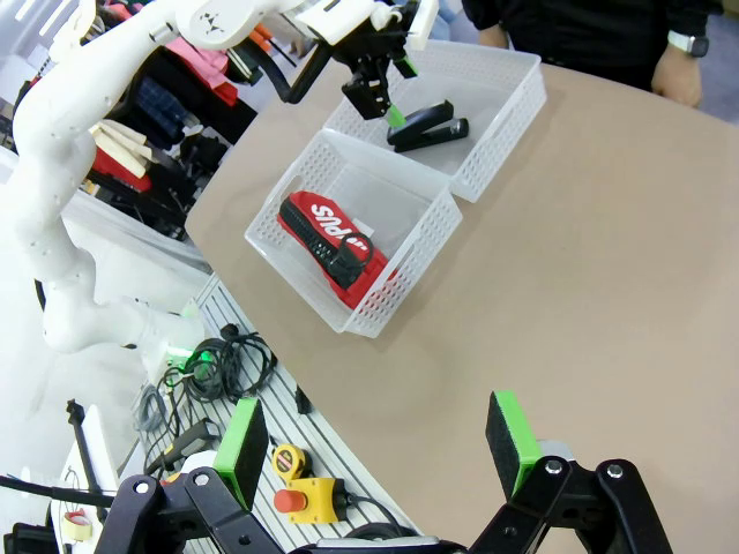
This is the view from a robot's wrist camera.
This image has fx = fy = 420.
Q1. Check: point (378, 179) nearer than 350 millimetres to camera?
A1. No.

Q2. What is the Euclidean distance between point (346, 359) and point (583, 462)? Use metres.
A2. Around 0.317 metres.

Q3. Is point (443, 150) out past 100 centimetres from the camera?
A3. No.

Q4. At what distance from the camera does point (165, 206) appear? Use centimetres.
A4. Somewhere near 241.5 centimetres.

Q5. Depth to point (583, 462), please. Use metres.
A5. That's 0.341 metres.

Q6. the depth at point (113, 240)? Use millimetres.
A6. Roughly 1694 millimetres.

